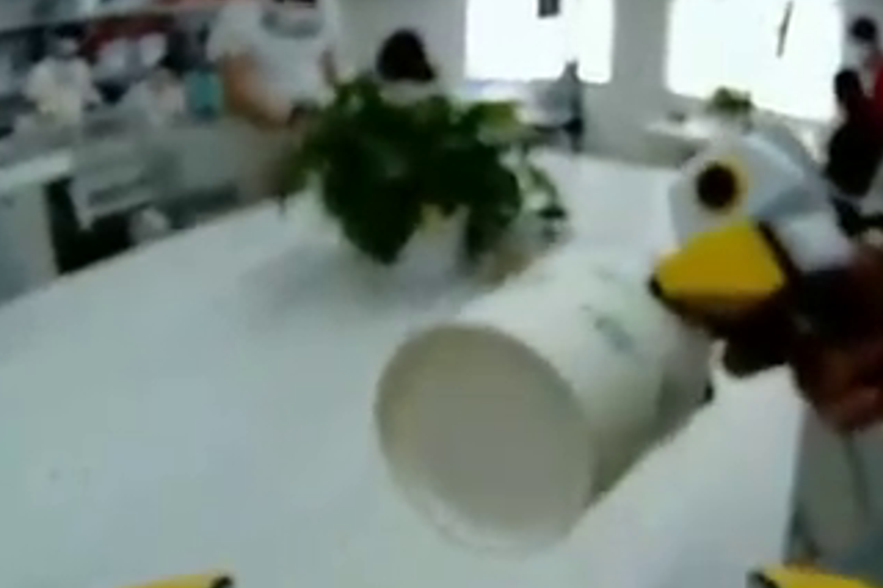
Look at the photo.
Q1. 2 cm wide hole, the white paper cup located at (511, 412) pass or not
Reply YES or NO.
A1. NO

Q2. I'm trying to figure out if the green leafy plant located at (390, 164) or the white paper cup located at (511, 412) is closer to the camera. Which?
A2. Closer: the white paper cup

